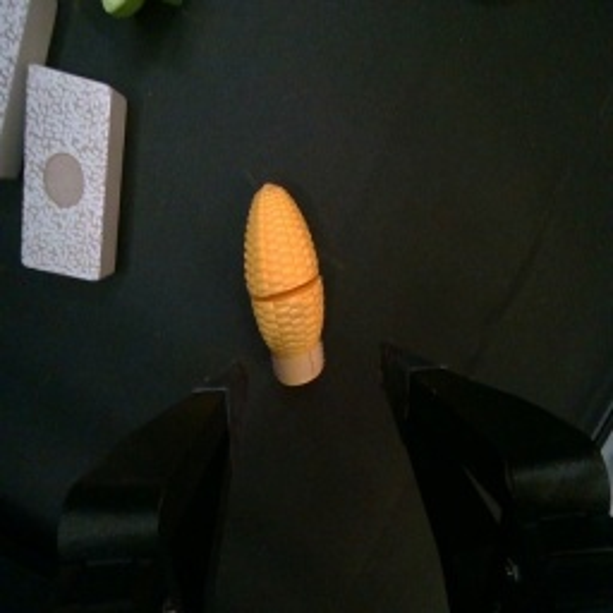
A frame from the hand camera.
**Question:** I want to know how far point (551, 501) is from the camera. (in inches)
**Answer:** About 2.8 in

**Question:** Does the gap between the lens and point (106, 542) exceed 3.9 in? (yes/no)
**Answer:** No

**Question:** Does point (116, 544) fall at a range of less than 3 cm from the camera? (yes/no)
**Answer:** No

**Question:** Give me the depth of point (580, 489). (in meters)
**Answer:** About 0.072 m

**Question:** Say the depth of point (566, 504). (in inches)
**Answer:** About 2.8 in

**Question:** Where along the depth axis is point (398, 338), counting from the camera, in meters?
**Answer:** About 0.231 m

